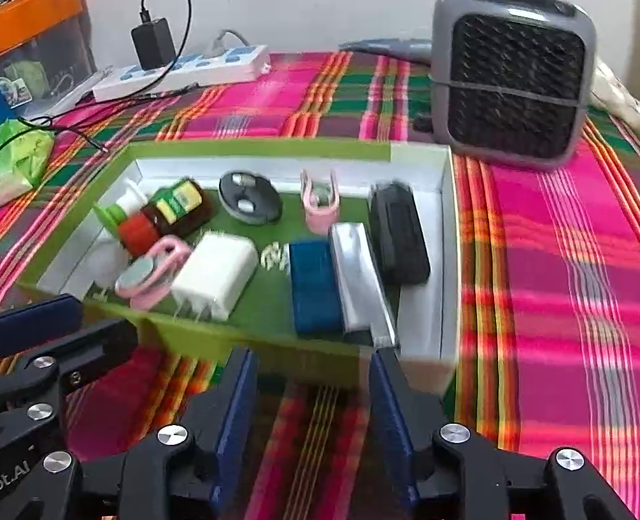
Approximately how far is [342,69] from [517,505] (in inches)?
18.05

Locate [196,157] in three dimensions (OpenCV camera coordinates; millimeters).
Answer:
(-90, -76, 270)

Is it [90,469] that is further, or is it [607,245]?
[607,245]

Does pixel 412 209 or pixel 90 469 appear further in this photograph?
pixel 412 209

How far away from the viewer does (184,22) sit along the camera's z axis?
0.56 metres

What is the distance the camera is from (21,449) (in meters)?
0.06

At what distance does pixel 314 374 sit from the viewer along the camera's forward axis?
0.530 feet

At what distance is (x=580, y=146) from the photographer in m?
0.29

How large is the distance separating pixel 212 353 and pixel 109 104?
0.45m

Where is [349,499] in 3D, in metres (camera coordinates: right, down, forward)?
(0.012, 0.094, 0.133)

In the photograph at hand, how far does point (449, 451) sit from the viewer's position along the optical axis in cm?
7.1

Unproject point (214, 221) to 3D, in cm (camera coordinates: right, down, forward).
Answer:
(-6.9, -2.5, 24.8)

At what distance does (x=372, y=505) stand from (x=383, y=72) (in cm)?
42.5

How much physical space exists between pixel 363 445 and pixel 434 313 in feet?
0.24

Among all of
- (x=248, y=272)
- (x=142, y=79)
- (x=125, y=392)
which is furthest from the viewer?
(x=142, y=79)

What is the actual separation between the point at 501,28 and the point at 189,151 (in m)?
0.23

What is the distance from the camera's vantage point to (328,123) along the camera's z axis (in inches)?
12.51

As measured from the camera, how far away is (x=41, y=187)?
0.32m

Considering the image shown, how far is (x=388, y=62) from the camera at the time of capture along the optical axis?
438mm

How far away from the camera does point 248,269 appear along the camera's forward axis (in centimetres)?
20.5

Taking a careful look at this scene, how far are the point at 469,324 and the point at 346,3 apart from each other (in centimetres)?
55.2

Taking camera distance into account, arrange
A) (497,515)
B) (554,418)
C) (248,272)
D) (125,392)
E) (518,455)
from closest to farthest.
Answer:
(497,515) < (518,455) < (554,418) < (125,392) < (248,272)

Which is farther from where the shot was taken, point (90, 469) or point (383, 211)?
point (383, 211)
